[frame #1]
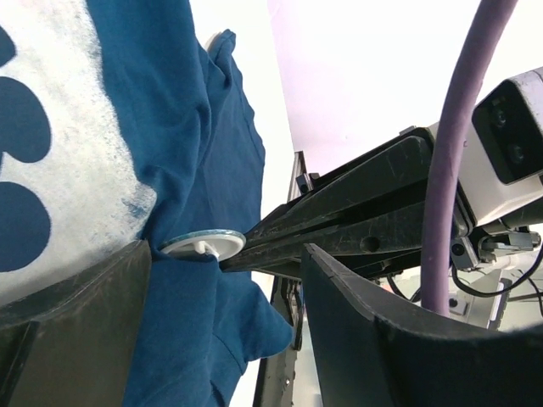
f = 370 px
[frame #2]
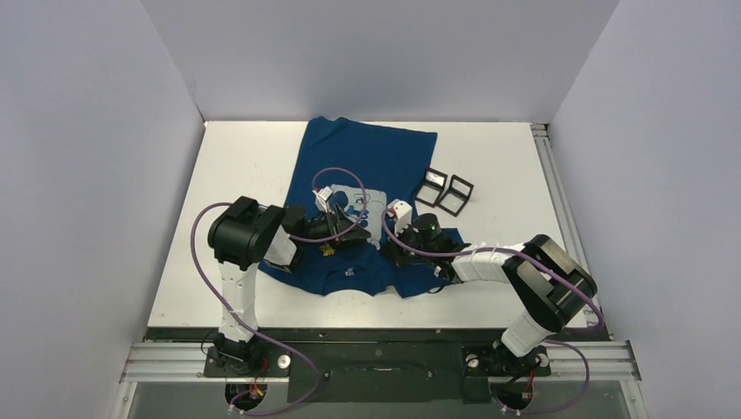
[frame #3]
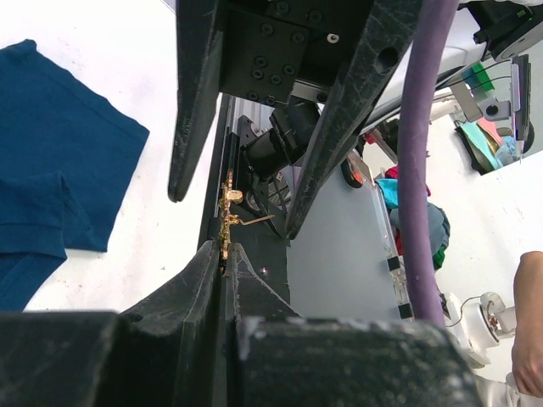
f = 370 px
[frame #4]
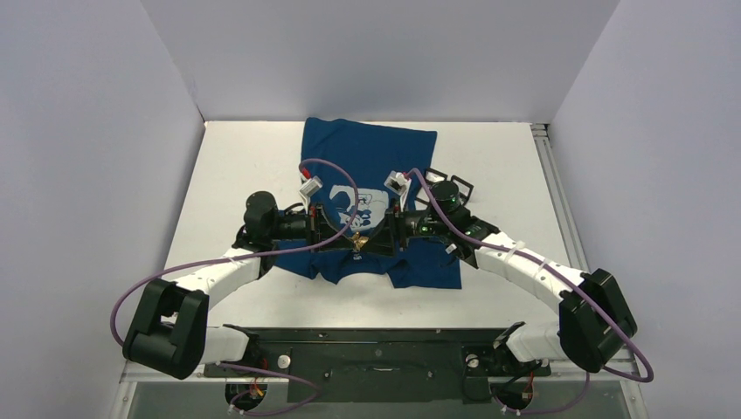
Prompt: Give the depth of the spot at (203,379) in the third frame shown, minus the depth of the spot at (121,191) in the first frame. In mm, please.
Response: -74

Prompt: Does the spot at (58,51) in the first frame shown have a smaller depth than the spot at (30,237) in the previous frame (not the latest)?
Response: Yes.

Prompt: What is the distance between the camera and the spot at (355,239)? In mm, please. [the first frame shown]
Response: 194

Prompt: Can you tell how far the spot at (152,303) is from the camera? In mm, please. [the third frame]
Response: 81

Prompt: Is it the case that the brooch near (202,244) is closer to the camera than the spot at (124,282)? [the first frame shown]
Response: No.

